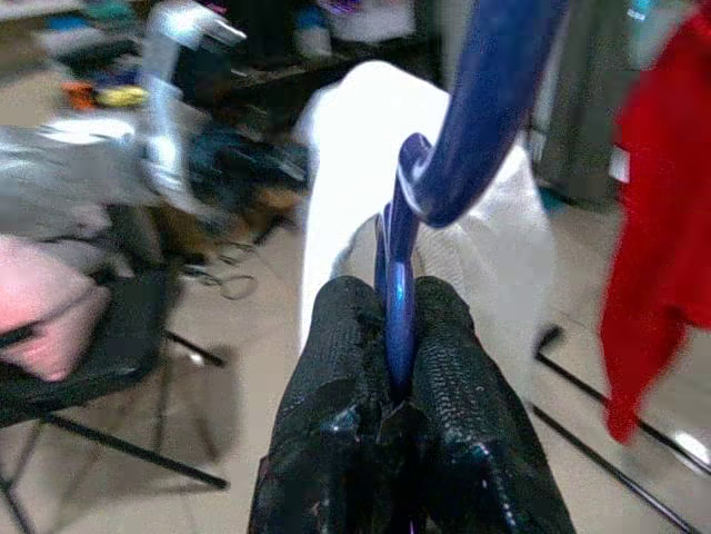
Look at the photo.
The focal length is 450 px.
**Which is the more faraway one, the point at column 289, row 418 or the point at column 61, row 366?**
the point at column 61, row 366

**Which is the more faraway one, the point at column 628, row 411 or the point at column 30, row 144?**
the point at column 628, row 411

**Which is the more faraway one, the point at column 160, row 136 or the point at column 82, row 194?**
the point at column 82, row 194

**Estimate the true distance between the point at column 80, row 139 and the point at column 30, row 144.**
48 mm

